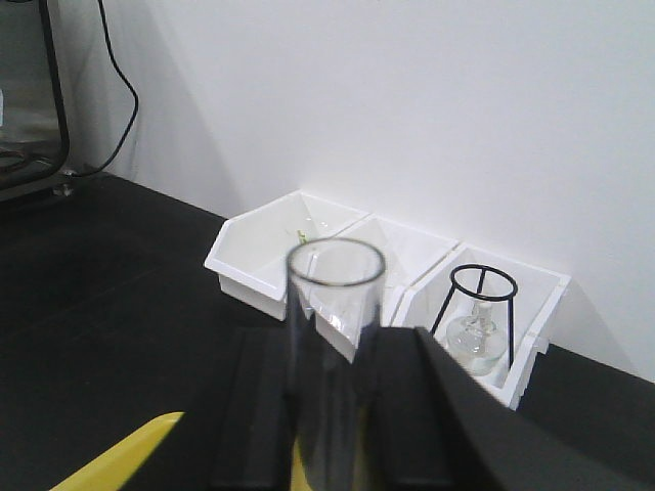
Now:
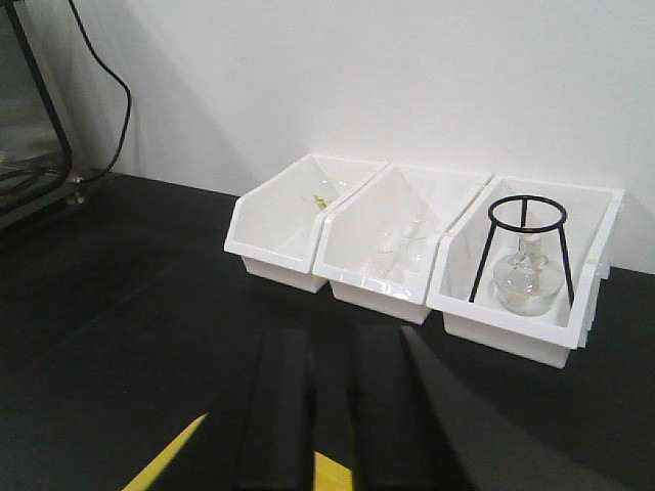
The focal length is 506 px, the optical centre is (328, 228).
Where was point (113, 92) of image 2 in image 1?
[121, 96]
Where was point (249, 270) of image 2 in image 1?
[222, 288]
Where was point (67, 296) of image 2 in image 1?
[41, 282]
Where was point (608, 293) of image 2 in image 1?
[543, 366]
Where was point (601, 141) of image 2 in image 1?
[556, 231]
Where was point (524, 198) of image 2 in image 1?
[483, 268]
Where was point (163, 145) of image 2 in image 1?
[159, 155]
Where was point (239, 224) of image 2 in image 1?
[223, 244]
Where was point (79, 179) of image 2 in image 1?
[71, 172]
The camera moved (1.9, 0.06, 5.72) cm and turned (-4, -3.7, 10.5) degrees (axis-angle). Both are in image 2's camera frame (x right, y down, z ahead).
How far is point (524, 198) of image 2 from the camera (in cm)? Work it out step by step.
Same point in image 1: (483, 268)
Lens distortion: small
Without the rotation = (483, 268) rotated by (4, 3.7, -10.5) degrees = (521, 201)
Shift in x = 521 − 524 = -3 px, too small to triangulate
Depth ≈ 60.6 cm
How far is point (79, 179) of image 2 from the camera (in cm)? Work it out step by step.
Same point in image 1: (71, 172)
Lens distortion: small
Without the rotation = (71, 172) rotated by (4, 3.7, -10.5) degrees = (100, 182)
Shift in x = 100 − 79 = 21 px
Pixels from centre = 100 − 328 = -228 px
Depth = (focal length × move right − pixels from centre × move ahead) / shift = (506 × 1.9 − (-228) × 5.72) / 21 = (961.4 − (-1304.16)) / 21 = 2265.56 / 21 = 107.9 cm
